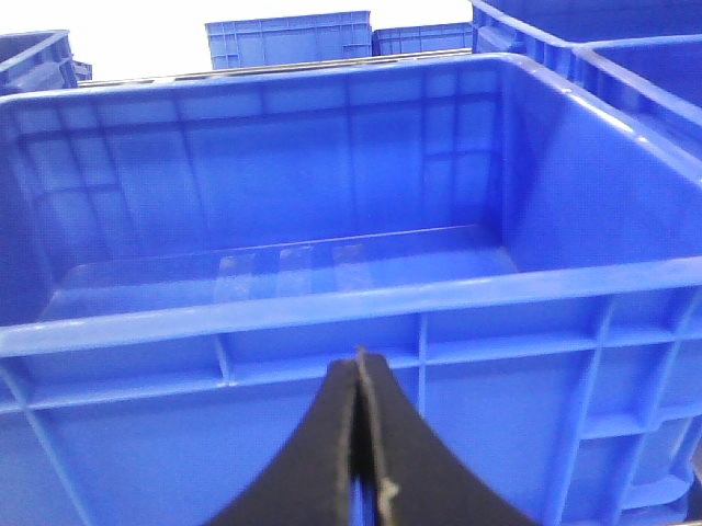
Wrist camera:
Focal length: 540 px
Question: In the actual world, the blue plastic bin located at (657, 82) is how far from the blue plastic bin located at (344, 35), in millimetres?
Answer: 1073 mm

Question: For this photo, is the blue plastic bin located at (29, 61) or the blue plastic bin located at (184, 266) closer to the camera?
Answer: The blue plastic bin located at (184, 266)

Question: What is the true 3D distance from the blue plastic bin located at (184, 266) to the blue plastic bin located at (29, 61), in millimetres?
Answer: 300 mm

